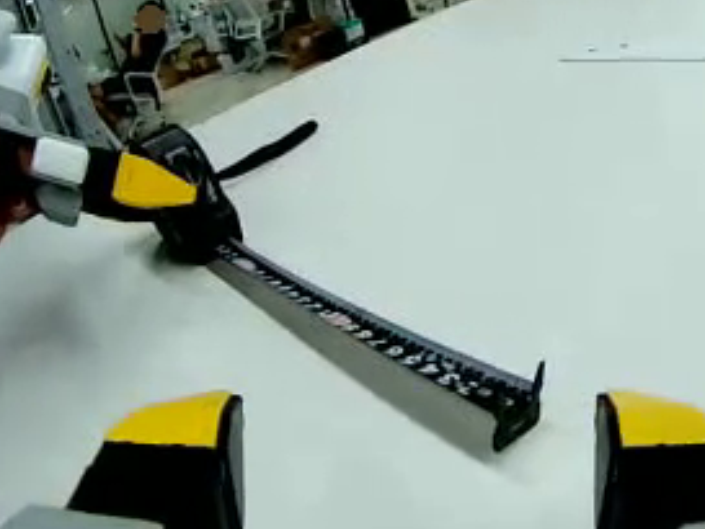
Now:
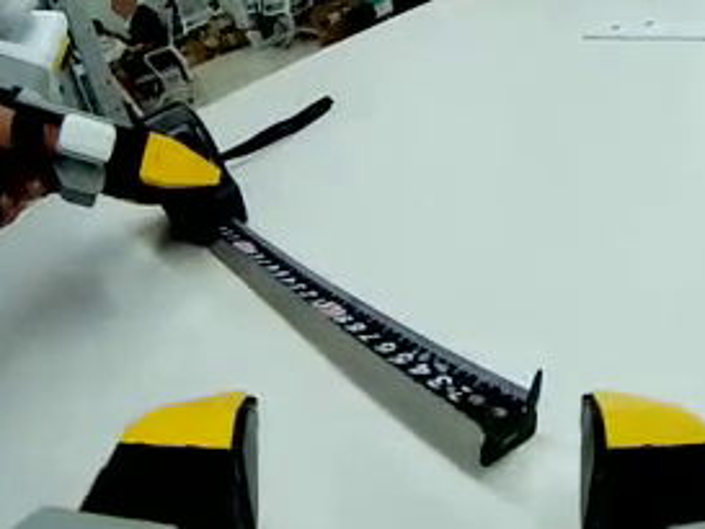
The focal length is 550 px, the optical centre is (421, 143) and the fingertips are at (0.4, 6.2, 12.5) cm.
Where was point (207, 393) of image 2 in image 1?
[192, 393]
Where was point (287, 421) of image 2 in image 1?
[300, 424]
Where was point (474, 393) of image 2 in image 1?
[481, 386]
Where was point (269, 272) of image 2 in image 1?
[272, 287]
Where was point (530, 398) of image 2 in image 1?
[534, 389]
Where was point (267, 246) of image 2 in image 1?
[266, 262]
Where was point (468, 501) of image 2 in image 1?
[476, 497]
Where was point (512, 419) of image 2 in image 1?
[518, 408]
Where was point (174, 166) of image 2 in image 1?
[148, 186]
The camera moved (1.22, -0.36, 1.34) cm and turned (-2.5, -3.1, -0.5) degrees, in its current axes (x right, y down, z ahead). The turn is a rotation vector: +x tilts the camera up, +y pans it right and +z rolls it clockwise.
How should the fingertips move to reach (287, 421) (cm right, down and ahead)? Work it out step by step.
Same point in image 1: (300, 424)
Lens distortion: large, but it mostly cancels out here
With the camera's turn undone = (300, 424) rotated by (2.5, 3.1, 0.5) degrees = (331, 391)
Parallax in x = 331 - 287 = 44 px
Pixels from centre = 331 - 421 = -90 px
Depth = (focal length * move right - pixels from centre * move ahead) / parallax = (550 * 1.22 - (-90) * 1.34) / 44 = (671 - (-120.6)) / 44 = 791.6 / 44 = 18.0 cm
Right of the camera ~ -4.9 cm
Down from the camera ~ 10.3 cm
From the fingertips = (right, down, depth) - fingertips = (-4.9, 10.3, 18.0) - (0.4, 6.2, 12.5) = (-5.3, 4.1, 5.5) cm
Is that point where the fingertips would close? no
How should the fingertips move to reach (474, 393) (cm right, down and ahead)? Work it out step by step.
Same point in image 1: (481, 386)
Lens distortion: large, but it mostly cancels out here
With the camera's turn undone = (481, 386) rotated by (2.5, 3.1, 0.5) degrees = (508, 360)
Parallax in x = 508 - 474 = 34 px
Pixels from centre = 508 - 421 = 87 px
Depth = (focal length * move right - pixels from centre * move ahead) / parallax = (550 * 1.22 - 87 * 1.34) / 34 = (671 - 116.58) / 34 = 554.42 / 34 = 16.3 cm
Right of the camera ~ 1.7 cm
Down from the camera ~ 8.0 cm
From the fingertips = (right, down, depth) - fingertips = (1.7, 8.0, 16.3) - (0.4, 6.2, 12.5) = (1.3, 1.8, 3.8) cm
Is that point where the fingertips would close? no
